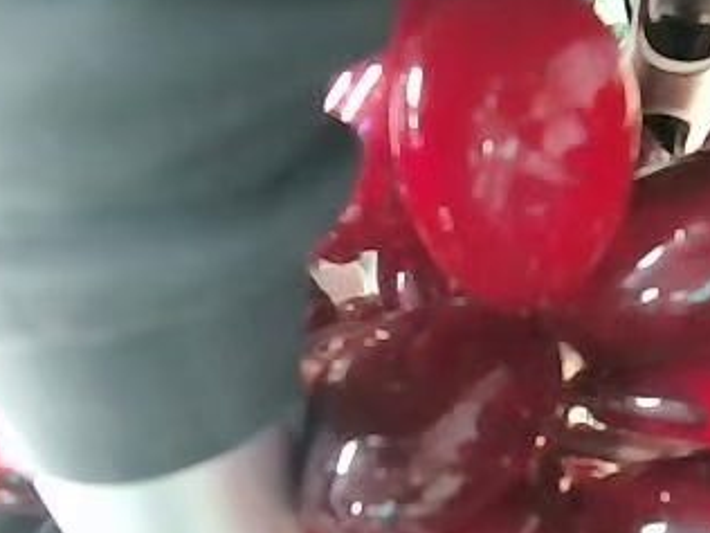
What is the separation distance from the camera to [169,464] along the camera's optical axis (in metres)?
0.067

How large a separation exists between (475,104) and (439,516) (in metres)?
0.044

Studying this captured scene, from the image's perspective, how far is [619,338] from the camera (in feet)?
0.271

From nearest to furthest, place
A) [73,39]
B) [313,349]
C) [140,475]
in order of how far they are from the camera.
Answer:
1. [73,39]
2. [140,475]
3. [313,349]

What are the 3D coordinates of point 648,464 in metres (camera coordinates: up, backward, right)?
(-0.025, -0.084, 0.037)

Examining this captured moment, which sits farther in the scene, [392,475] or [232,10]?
[392,475]

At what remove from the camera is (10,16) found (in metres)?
0.045

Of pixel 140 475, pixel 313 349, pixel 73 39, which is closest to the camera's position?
pixel 73 39

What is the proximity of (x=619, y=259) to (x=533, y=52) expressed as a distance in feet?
0.082

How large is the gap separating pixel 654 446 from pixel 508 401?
22 mm

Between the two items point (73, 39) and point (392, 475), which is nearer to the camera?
point (73, 39)

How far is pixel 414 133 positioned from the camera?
3.02 inches

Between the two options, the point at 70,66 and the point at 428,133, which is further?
the point at 428,133

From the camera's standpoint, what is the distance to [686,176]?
0.265ft

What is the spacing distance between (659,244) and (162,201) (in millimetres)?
54

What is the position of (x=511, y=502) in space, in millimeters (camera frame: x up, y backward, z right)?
(-30, -86, 20)

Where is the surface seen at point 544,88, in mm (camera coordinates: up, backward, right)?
(18, -73, 19)

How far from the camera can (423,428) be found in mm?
75

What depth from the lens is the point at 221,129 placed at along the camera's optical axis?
0.174 ft

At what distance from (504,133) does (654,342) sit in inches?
1.23

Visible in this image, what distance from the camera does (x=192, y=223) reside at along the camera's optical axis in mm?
55

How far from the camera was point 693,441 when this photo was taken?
0.083m

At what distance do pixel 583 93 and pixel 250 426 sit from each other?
4.7 centimetres
